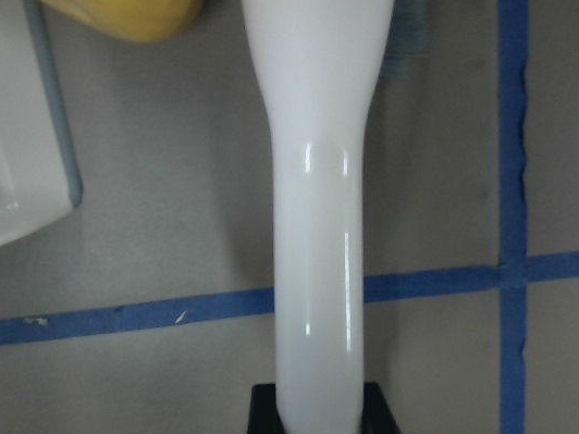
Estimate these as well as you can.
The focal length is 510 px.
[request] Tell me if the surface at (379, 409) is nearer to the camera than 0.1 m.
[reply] no
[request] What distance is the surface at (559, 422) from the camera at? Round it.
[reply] 20 cm.
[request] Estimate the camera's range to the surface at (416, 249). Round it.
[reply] About 18 cm from the camera.
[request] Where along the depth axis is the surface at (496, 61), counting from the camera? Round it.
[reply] Around 17 cm.
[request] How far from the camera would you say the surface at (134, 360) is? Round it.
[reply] I'd estimate 18 cm.
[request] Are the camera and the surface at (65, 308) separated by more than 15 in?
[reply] no
